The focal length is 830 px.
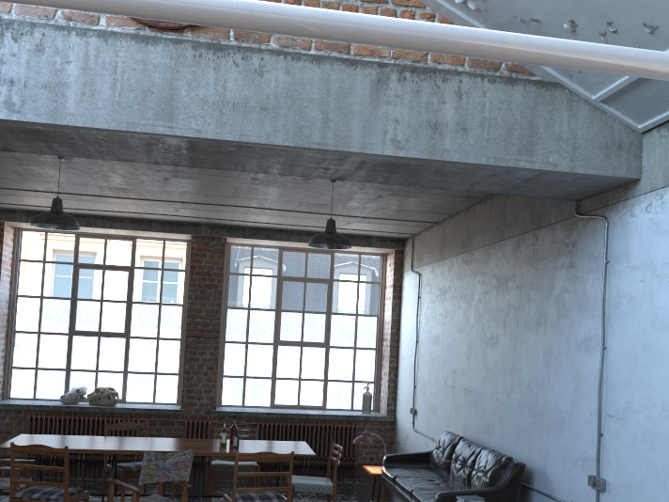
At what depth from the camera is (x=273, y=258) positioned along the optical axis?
49.1 ft

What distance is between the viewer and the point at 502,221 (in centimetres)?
937

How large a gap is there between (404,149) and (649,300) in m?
2.10

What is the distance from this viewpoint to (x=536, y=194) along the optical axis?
7086mm

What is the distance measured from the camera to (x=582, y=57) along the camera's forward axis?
2.79m

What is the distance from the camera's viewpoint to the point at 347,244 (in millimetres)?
9343

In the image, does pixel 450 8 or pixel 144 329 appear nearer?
pixel 450 8

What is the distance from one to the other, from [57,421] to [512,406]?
25.7ft

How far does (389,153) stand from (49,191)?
699cm

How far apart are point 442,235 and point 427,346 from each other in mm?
1703

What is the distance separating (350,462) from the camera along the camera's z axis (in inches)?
551

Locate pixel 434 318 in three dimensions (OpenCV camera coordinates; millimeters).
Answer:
(1457, 978, 12029)

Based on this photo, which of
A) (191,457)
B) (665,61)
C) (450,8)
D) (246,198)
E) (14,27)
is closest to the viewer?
(665,61)

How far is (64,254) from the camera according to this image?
14.5 meters

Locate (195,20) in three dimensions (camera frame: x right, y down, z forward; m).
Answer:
(-0.43, -0.71, 2.65)

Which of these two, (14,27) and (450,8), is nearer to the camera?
(14,27)

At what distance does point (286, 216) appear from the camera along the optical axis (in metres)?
12.6

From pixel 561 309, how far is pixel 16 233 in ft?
33.0

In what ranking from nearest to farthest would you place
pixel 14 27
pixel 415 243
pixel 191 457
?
pixel 14 27 → pixel 191 457 → pixel 415 243

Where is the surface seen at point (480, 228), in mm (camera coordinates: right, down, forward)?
(1790, -270, 10145)

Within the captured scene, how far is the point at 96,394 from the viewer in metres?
13.7

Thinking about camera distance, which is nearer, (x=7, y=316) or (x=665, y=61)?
(x=665, y=61)

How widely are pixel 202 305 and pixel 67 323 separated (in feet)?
7.88
